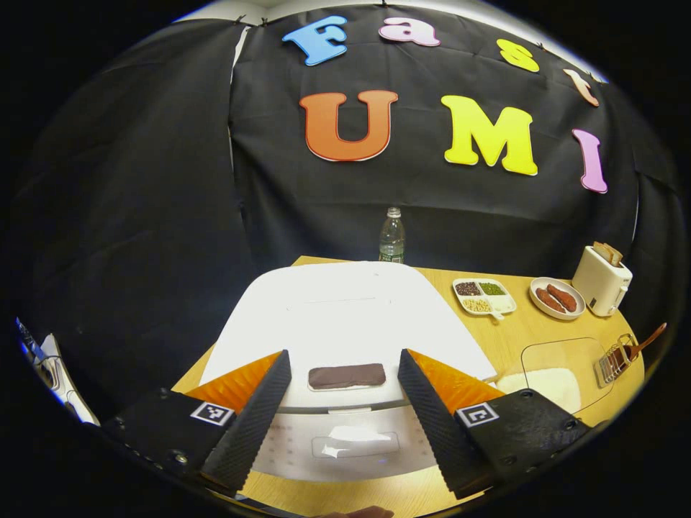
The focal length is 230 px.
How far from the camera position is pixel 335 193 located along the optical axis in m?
0.67

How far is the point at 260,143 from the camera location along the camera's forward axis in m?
0.62

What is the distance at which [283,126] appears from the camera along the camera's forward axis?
0.60 metres

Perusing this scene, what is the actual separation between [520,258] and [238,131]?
109.6cm

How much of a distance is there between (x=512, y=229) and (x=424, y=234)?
316 mm

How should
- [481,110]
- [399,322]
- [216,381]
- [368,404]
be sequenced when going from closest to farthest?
[216,381]
[368,404]
[399,322]
[481,110]

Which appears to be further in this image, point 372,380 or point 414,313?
point 414,313

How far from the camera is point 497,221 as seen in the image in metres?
0.61

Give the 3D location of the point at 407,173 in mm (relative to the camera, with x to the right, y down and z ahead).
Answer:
(176, -281, 607)

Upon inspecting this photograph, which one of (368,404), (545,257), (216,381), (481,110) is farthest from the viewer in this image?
(545,257)

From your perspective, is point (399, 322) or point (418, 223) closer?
point (399, 322)

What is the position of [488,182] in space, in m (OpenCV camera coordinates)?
(0.430, -0.267, 0.564)

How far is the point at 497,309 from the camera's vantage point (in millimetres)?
413

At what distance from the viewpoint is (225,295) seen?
73.2 centimetres

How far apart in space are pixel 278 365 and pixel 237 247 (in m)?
0.70

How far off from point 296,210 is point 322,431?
68.8 centimetres

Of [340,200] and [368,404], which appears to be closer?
[368,404]

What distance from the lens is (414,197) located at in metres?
0.63

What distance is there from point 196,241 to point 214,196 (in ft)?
0.57

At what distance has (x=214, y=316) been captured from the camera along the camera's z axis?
70.6 centimetres

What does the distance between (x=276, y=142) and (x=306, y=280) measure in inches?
23.09

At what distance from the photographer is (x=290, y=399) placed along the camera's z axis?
126 mm

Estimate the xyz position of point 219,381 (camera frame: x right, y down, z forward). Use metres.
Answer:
(-0.070, 0.076, 0.095)
